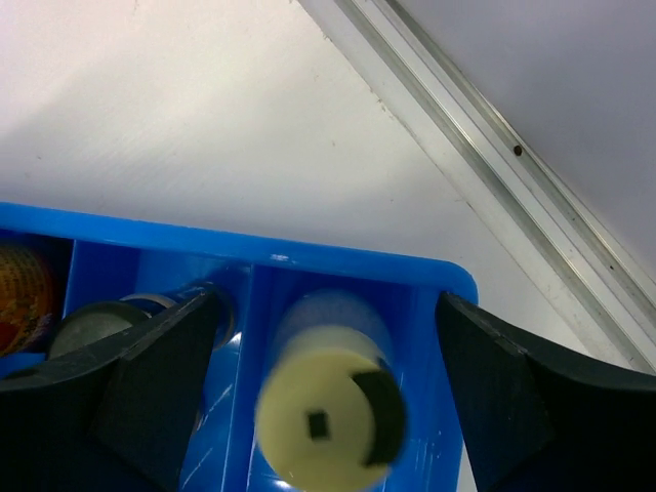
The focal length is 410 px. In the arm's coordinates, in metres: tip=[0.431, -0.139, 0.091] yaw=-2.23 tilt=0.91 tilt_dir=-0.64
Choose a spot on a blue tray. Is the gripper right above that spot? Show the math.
Blue tray: at (121, 256)
Spot straight below the gripper: (330, 290)
Offset right in the picture ≈ -0.112 m
Offset up in the picture ≈ 0.020 m
Picture right, in the arm's axes = (cos(yaw), sin(yaw)) = (cos(-2.23), sin(-2.23)) = (-0.612, -0.790)
Picture up, in the arm's axes = (-sin(yaw), cos(yaw)) = (0.790, -0.612)
Move = offset right × picture right + offset up × picture up = -0.112 × (-0.612, -0.790) + 0.020 × (0.790, -0.612) = (0.084, 0.076) m
Target = tip + move = (0.431, -0.139) + (0.084, 0.076) = (0.515, -0.063) m
Distance to move = √(0.084² + 0.076²) = 0.113 m
Lined up (within 0.02 m)? 0.113 ≥ 0.02, so no
